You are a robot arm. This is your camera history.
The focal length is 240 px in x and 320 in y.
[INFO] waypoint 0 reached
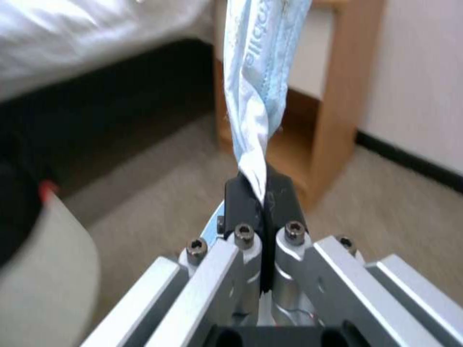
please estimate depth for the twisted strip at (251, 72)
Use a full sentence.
From the viewpoint of this photo, the twisted strip at (251, 72) is 4.7 inches away.
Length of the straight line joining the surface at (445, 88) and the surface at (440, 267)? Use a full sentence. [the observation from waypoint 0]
The segment joining the surface at (445, 88) and the surface at (440, 267) has a length of 15.2 inches.
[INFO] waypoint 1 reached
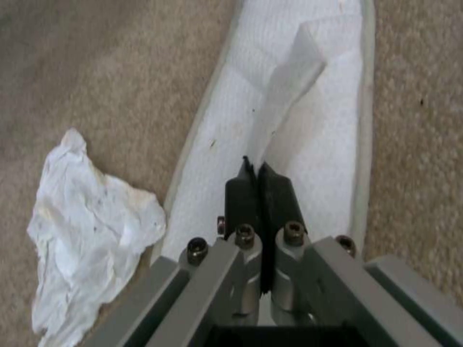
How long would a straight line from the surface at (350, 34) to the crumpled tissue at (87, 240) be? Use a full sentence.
As the crow flies, the surface at (350, 34) to the crumpled tissue at (87, 240) is 7.7 inches.
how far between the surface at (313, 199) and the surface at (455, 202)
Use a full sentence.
The distance separating the surface at (313, 199) and the surface at (455, 202) is roughly 2.7 inches.
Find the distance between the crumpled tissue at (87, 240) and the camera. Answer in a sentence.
The camera's distance to the crumpled tissue at (87, 240) comes out to 5.7 inches.
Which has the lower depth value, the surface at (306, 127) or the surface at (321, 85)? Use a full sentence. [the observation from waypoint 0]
Checking the surface at (306, 127) against the surface at (321, 85), the one with less depth is the surface at (321, 85).
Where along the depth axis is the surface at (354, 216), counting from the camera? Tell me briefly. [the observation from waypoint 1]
The scene depth at the surface at (354, 216) is 5.0 inches.
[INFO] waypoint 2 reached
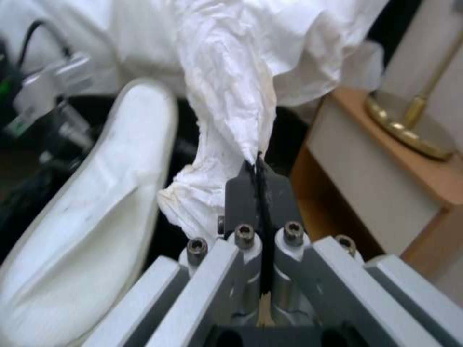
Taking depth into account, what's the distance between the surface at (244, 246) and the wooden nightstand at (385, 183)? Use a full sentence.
Going straight from the surface at (244, 246) to the wooden nightstand at (385, 183) covers 22.9 inches.
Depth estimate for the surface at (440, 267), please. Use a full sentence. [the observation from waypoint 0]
The distance from the camera to the surface at (440, 267) is 23.3 inches.
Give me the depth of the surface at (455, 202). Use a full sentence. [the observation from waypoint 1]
The surface at (455, 202) has a depth from the camera of 4.7 inches.
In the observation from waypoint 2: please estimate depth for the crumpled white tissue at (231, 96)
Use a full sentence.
The range from the camera to the crumpled white tissue at (231, 96) is 5.7 inches.
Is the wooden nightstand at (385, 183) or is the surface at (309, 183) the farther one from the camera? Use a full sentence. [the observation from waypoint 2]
Of the wooden nightstand at (385, 183) and the surface at (309, 183), the camera is farther from the surface at (309, 183).
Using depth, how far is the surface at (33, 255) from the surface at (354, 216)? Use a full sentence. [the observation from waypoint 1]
Between the surface at (33, 255) and the surface at (354, 216), the distance is 8.3 inches.
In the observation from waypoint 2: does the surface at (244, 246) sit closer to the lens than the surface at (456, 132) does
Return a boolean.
true
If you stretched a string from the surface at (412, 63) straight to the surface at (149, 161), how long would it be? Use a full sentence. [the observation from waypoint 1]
The surface at (149, 161) lies at a distance from the surface at (412, 63) of about 6.8 inches.
